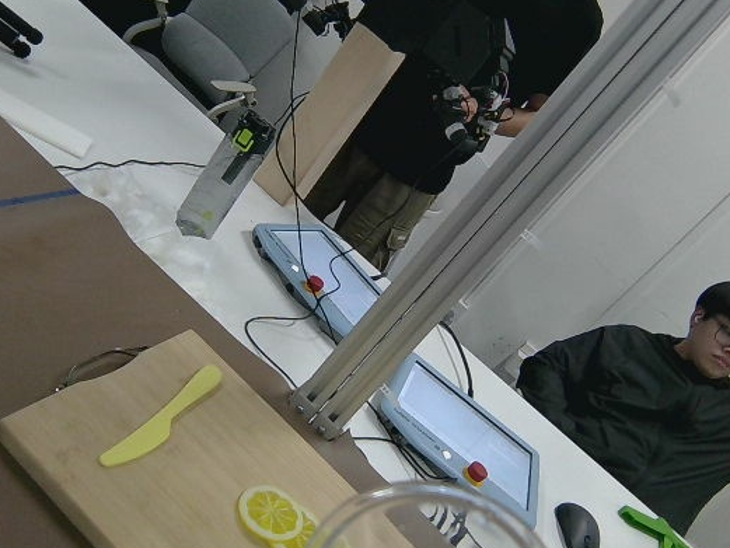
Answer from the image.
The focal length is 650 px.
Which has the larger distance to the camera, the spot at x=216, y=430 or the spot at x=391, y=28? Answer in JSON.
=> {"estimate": "spot at x=391, y=28"}
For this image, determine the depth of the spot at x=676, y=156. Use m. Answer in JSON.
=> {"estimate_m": 2.3}
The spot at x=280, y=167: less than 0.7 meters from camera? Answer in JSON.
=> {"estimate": false}
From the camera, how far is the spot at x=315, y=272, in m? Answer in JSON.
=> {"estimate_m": 1.2}
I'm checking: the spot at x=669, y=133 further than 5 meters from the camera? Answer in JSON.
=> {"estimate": false}
